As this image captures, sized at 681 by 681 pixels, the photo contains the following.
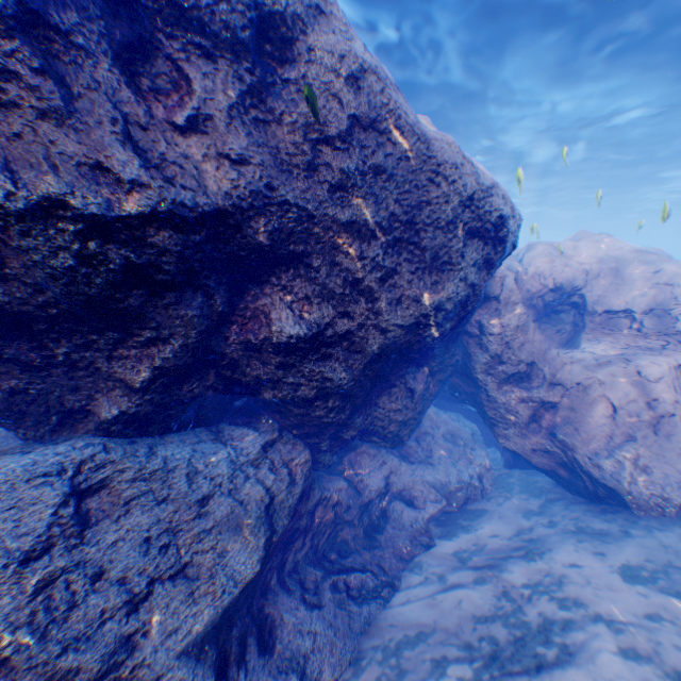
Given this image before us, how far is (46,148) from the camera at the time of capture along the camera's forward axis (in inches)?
95.7

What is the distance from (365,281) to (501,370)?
4.26m

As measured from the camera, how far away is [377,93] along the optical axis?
3.88m

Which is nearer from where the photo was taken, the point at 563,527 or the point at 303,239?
the point at 303,239

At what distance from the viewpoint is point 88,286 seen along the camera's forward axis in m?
2.71

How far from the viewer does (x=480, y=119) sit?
622 inches

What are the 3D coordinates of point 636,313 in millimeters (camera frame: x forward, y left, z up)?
(7652, -6660, 610)

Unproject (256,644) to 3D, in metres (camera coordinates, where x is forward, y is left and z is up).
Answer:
(4.17, 1.02, -3.72)

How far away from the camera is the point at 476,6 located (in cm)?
921

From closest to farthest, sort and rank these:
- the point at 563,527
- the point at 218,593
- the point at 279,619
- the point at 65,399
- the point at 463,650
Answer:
the point at 65,399, the point at 218,593, the point at 463,650, the point at 279,619, the point at 563,527

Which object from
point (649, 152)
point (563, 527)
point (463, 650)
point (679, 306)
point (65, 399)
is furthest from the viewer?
point (649, 152)

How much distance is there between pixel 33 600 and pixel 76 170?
3.48m

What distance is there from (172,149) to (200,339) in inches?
71.2

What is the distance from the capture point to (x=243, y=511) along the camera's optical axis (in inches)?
172

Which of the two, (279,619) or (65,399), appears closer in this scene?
(65,399)

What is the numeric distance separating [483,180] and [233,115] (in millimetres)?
3280

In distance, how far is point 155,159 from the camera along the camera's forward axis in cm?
298

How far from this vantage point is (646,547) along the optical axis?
500 centimetres

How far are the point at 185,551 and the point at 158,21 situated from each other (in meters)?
5.27

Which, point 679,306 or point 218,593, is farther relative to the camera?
point 679,306

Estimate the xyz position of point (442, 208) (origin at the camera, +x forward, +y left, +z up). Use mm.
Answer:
(4473, -1335, 1740)

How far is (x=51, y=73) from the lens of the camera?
2.52 m

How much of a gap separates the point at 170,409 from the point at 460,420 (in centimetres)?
807
